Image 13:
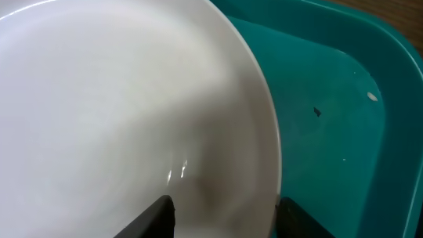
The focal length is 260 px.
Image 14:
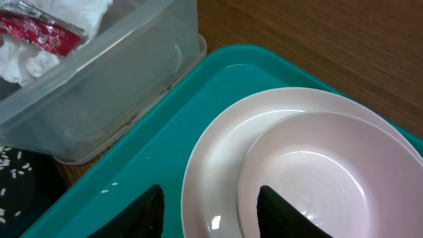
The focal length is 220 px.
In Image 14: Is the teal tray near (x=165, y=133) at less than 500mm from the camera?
Yes
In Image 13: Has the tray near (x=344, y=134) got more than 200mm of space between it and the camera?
No
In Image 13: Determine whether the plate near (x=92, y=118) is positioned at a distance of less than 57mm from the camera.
No
